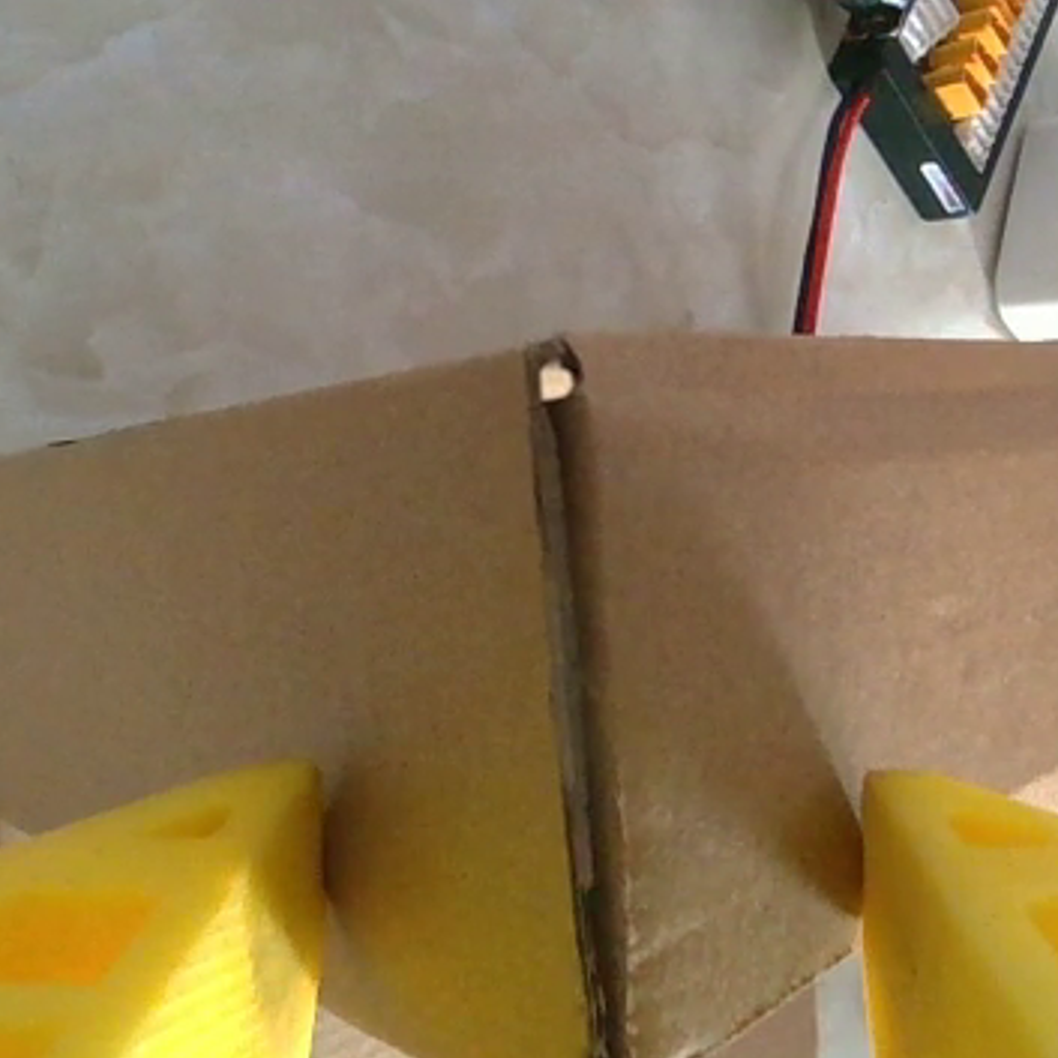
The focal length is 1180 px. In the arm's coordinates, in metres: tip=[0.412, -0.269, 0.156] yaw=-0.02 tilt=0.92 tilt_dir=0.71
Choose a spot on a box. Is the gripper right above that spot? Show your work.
Box: at (840, 537)
Where the gripper would land: (589, 826)
Offset right in the image ≈ 0.013 m
Offset up in the image ≈ 0.023 m
Image right, in the arm's axes = (cos(yaw), sin(yaw)) = (cos(-0.02), sin(-0.02)) = (1.000, -0.020)
Image up, in the arm's axes = (-sin(yaw), cos(yaw)) = (0.020, 1.000)
Move = offset right × image right + offset up × image up = 0.013 × (1.000, -0.020) + 0.023 × (0.020, 1.000) = (0.013, 0.023) m
Goal = tip + move = (0.412, -0.269) + (0.013, 0.023) = (0.425, -0.246) m
Distance to move = √(0.013² + 0.023²) = 0.026 m
Lined up (within 0.02 m)? 0.026 ≥ 0.02, so no
